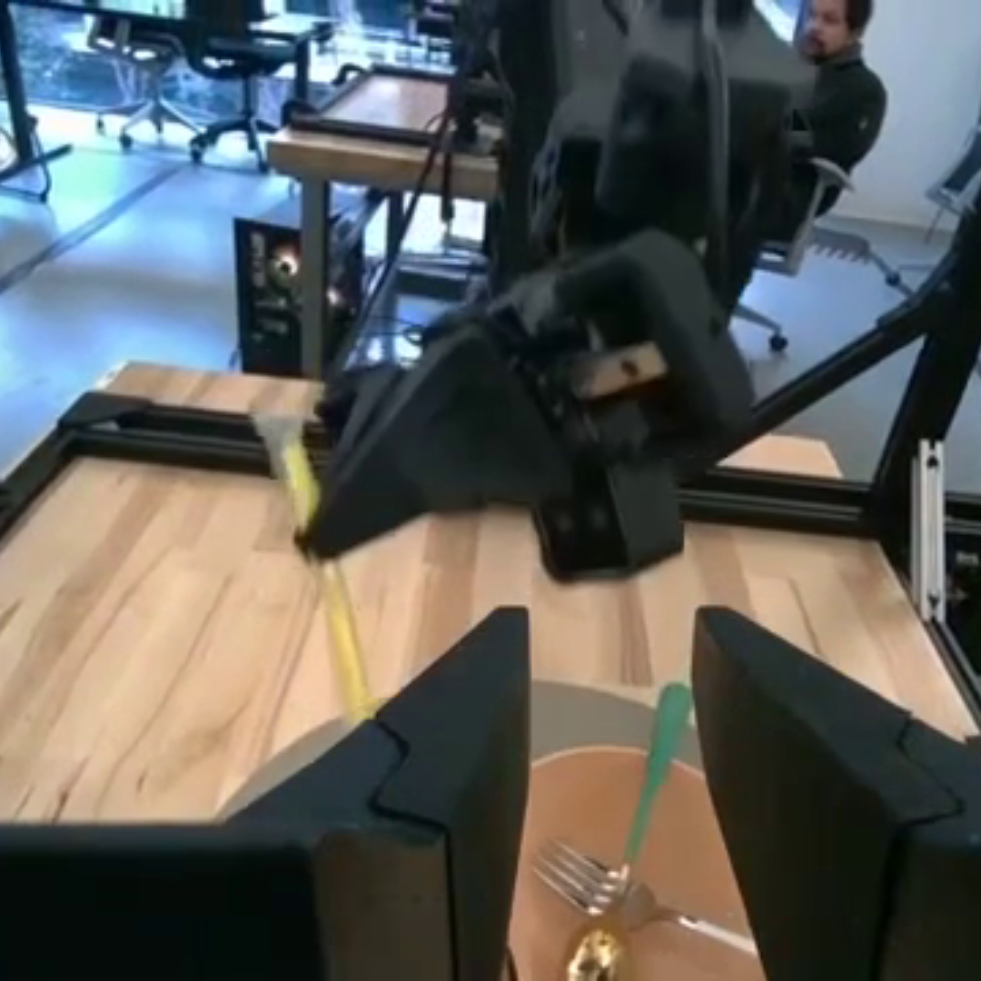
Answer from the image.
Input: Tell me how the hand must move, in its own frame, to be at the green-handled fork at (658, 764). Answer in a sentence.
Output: The fingertips will meet the green-handled fork at (658, 764) after a gripper-frame move of 5.2 centimeters to the right, 23.3 centimeters down and 29.1 centimeters forward.
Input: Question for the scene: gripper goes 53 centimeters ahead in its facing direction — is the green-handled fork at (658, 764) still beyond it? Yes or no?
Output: No.
